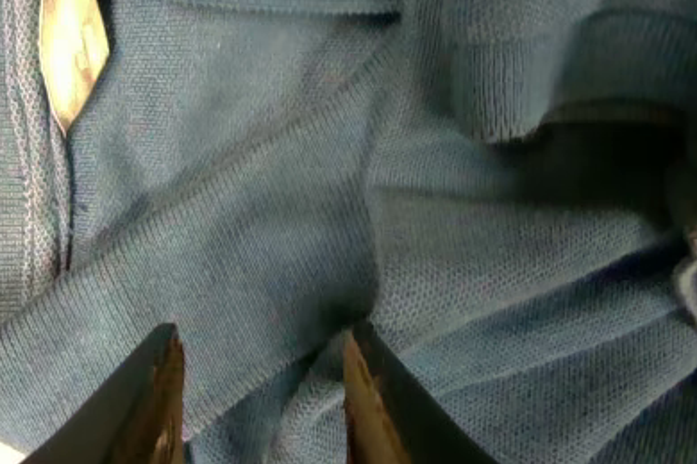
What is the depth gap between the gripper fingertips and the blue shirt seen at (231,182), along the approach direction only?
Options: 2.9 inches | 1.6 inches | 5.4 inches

1.6 inches

